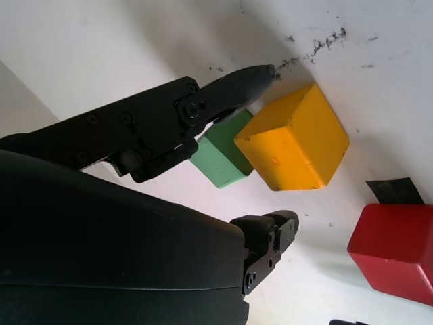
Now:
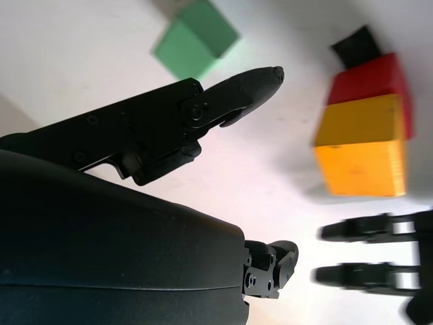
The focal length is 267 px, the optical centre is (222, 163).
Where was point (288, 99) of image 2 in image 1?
[316, 204]
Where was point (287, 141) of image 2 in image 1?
[311, 232]
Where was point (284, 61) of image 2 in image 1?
hidden
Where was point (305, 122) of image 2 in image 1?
[331, 226]
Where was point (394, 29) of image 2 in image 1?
out of view
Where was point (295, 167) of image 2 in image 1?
[317, 253]
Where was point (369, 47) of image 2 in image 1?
[410, 196]
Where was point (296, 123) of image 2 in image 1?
[322, 224]
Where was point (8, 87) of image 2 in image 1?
[57, 109]
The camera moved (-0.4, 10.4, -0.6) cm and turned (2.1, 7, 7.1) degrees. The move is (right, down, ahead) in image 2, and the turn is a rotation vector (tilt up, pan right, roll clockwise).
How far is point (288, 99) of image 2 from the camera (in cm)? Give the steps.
Same point in image 1: (316, 204)
Lens distortion: small
Corrected for the turn = (316, 204) rotated by (-2.1, -7, -7.1) degrees = (286, 203)
Disparity in y = 203 − 99 = 104 px
Pixels from centre = 203 − 163 = 40 px
Depth = (focal length × move down − pixels from centre × move ahead) ÷ disparity = (267 × 10.4 − 40 × (-0.6)) ÷ 104 = (2776.8 − (-24)) ÷ 104 = 2800.8 ÷ 104 = 26.9 cm
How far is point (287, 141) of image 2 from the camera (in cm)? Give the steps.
Same point in image 1: (311, 232)
Lens distortion: small
Corrected for the turn = (311, 232) rotated by (-2.1, -7, -7.1) degrees = (285, 231)
Disparity in y = 231 − 141 = 90 px
Pixels from centre = 231 − 163 = 68 px
Depth = (focal length × move down − pixels from centre × move ahead) ÷ disparity = (267 × 10.4 − 68 × (-0.6)) ÷ 90 = (2776.8 − (-40.8)) ÷ 90 = 2817.6 ÷ 90 = 31.3 cm
